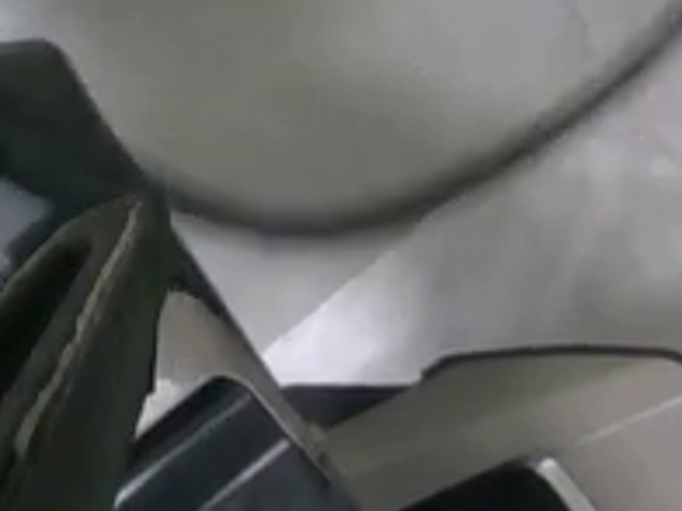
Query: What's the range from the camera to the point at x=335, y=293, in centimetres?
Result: 104.2 cm.
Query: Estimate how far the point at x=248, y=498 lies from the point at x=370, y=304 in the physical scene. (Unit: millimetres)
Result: 522 mm.
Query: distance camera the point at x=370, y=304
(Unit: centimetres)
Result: 101.7 cm.
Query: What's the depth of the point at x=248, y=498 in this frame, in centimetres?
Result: 50.3 cm.
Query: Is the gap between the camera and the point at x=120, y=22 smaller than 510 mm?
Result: No.
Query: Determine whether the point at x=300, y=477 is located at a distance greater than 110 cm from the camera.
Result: No.
